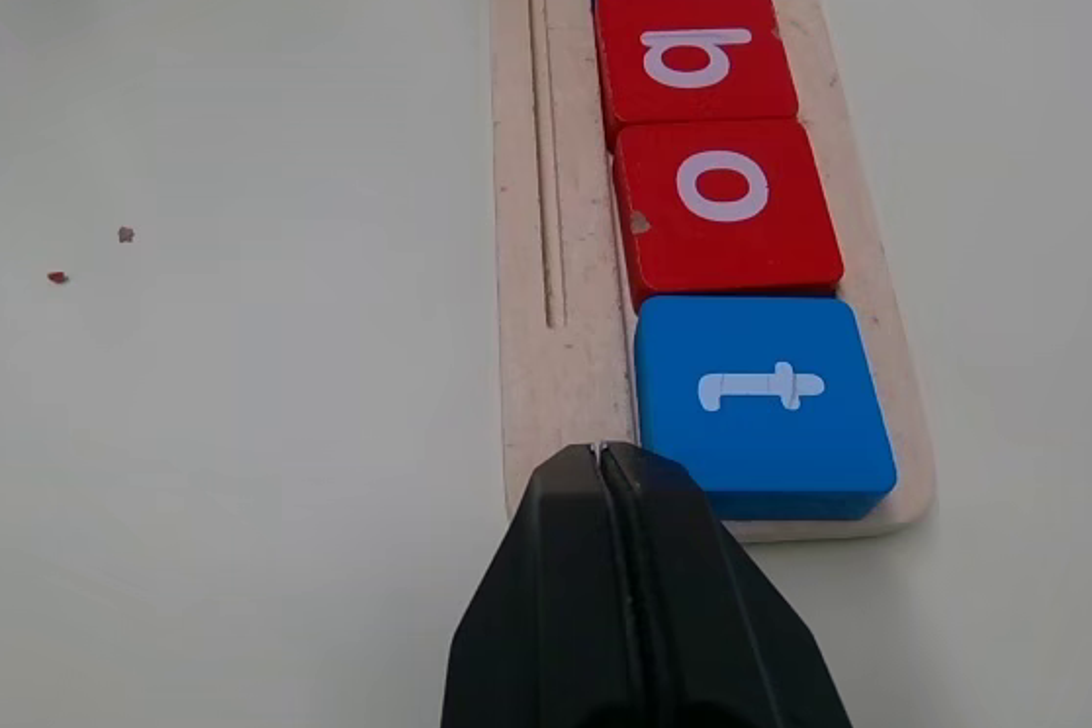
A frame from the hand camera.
Input: Would the blue block at (756, 396) be in the half of this photo touching the neighbouring image if the neighbour went on the left?
a: no b: yes
Output: a
Input: If the red block at (721, 200) were pushed a little toward the right edge of the frame, would it get farther from the centre?
a: yes b: no
Output: a
Input: If pixel rows were numbered from the bottom of the photo upward, which of the red block at (721, 200) or the blue block at (756, 396) would sit on a lower-numbered row?
a: the blue block b: the red block
Output: a
Input: Which way should the camera turn, left or right, for the red block at (721, 200) to leave the frame before whatever is at the centre of the current view does?
a: left b: right
Output: a
